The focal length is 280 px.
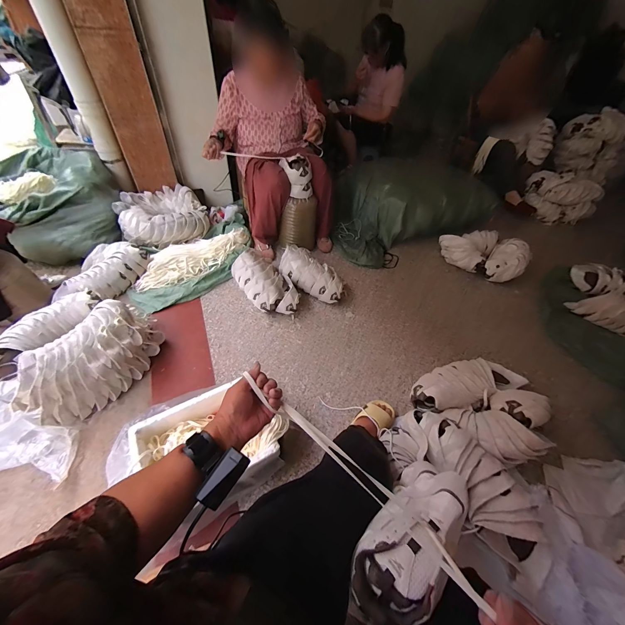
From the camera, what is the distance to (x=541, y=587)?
25.58 inches

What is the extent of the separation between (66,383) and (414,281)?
1.49 metres

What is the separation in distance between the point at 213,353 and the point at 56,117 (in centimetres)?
193.4

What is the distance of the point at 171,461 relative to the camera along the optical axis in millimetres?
364

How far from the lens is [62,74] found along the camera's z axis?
121.6cm

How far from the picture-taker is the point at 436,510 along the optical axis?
16.86 inches

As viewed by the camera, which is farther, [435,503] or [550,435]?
[550,435]

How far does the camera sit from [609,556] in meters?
0.69

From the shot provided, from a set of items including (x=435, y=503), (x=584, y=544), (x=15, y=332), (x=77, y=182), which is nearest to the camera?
(x=435, y=503)

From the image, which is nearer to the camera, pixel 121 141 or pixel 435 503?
pixel 435 503

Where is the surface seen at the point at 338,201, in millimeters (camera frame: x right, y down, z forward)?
(169, -713, 1783)

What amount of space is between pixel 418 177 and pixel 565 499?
1542mm

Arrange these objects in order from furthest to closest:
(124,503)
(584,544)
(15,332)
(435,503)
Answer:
(15,332), (584,544), (435,503), (124,503)

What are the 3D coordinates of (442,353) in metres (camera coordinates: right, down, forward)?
(0.543, 0.172, 1.160)

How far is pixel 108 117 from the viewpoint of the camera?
1.32 meters

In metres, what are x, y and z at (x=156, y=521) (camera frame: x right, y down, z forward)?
(-0.183, 0.246, 0.327)

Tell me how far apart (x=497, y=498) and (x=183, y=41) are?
198.6 cm

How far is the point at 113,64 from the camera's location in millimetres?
1205

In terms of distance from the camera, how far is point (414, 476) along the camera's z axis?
517 millimetres

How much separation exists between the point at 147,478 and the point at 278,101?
158.7 cm

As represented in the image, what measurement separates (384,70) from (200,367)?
85.66 inches

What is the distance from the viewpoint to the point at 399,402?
101.4 cm

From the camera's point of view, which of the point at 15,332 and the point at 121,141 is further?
the point at 121,141
